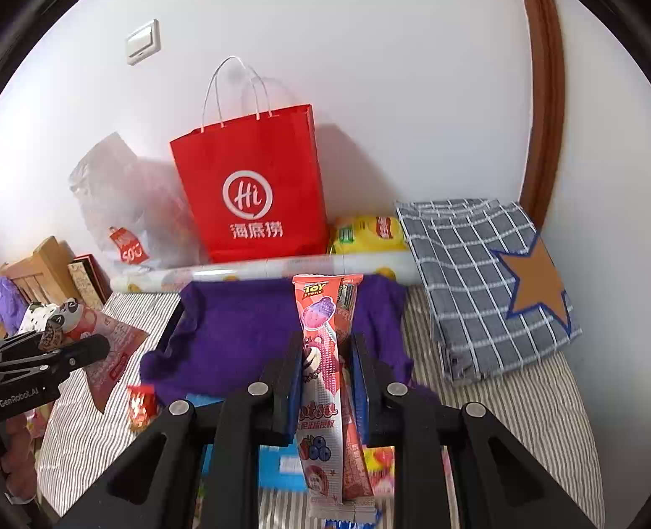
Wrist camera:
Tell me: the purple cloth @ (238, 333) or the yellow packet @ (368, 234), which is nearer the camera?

the purple cloth

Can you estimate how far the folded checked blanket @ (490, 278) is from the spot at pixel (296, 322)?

30.6 cm

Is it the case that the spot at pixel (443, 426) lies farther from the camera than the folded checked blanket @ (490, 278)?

nope

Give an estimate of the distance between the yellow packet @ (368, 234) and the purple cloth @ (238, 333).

28.0 cm

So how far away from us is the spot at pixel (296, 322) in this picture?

36.9 cm

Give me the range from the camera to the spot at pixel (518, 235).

36.2 cm

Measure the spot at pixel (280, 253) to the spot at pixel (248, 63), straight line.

35.8 cm

